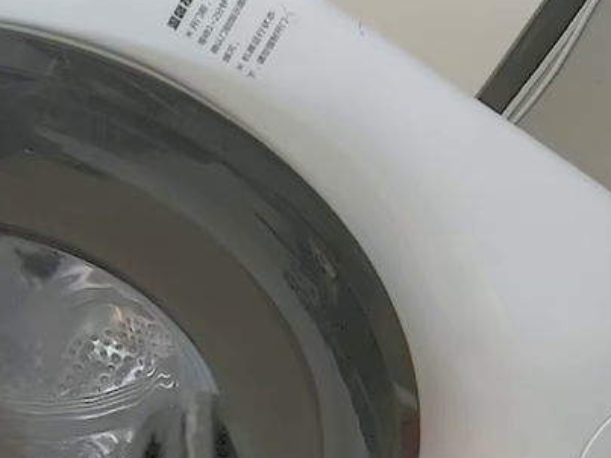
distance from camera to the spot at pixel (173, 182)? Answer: 327 millimetres
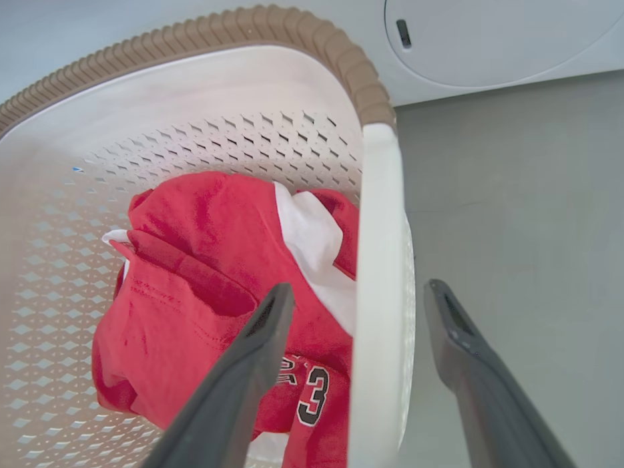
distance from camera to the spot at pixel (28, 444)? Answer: 227 millimetres
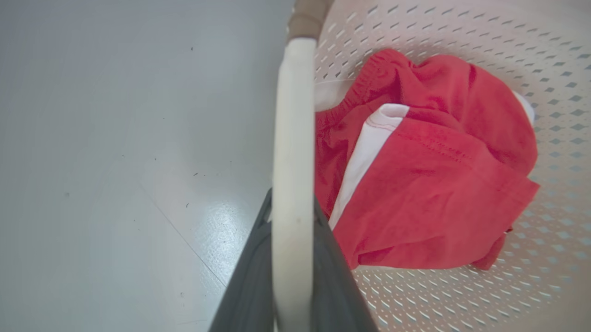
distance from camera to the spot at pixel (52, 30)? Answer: 208 millimetres
